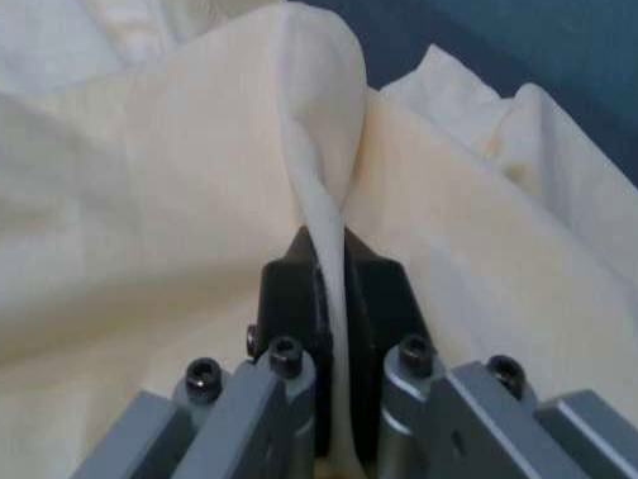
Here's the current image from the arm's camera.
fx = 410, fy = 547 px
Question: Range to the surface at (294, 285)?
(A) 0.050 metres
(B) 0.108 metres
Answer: B

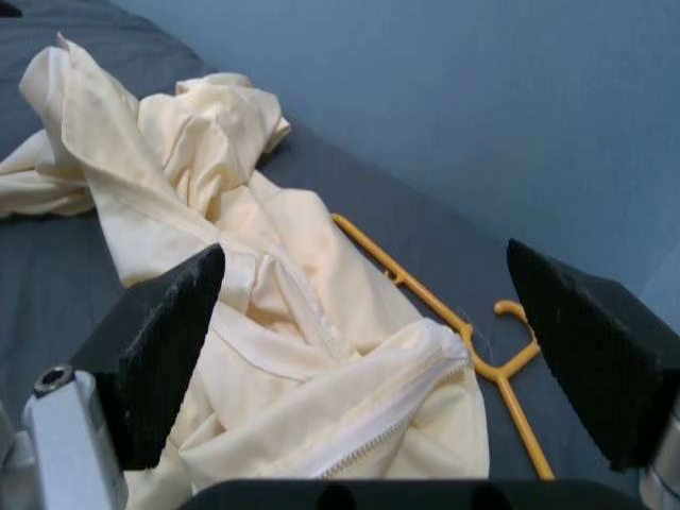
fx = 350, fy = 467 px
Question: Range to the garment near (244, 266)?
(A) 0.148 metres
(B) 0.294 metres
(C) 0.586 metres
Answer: B

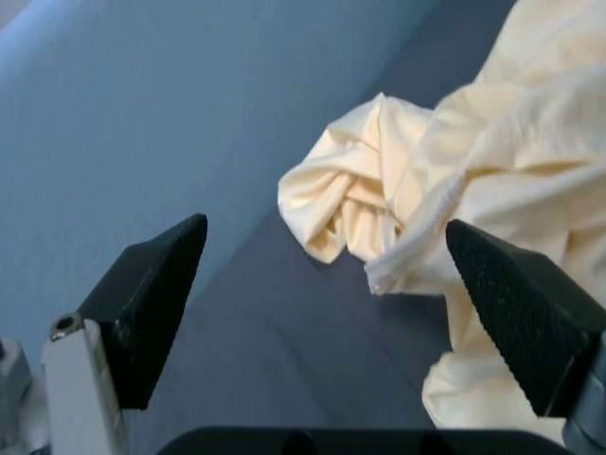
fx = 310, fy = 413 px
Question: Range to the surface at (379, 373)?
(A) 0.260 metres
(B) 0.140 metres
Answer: A

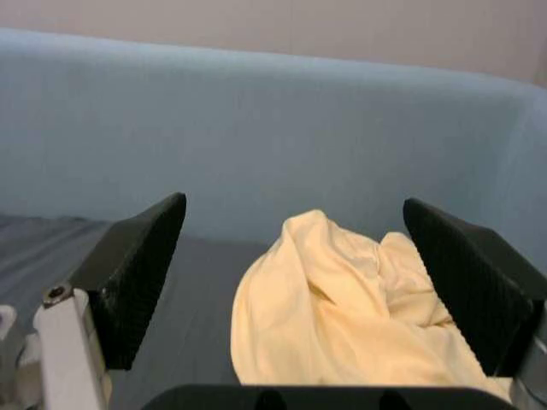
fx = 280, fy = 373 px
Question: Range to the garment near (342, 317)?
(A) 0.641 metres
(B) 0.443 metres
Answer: B

